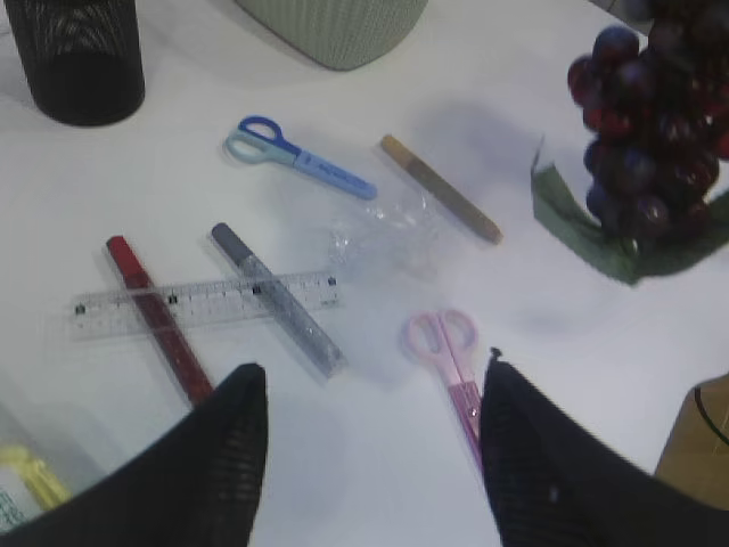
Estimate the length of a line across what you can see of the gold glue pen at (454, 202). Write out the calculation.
Real size ≈ 13.1 cm
Edges: (381, 138), (500, 242)
Size in pixels = √((500 - 381)² + (242 - 138)²) = 158 px
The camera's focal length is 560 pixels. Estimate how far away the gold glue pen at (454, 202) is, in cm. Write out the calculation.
Depth = focal length · real size / size in pixels = 560 · 13.1 / 158 = 46.4 cm
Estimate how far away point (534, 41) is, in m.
0.632
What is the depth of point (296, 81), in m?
0.501
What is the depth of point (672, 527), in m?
0.064
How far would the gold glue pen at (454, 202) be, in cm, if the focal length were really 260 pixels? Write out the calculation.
Depth = focal length · real size / size in pixels = 260 · 13.1 / 158 = 21.6 cm
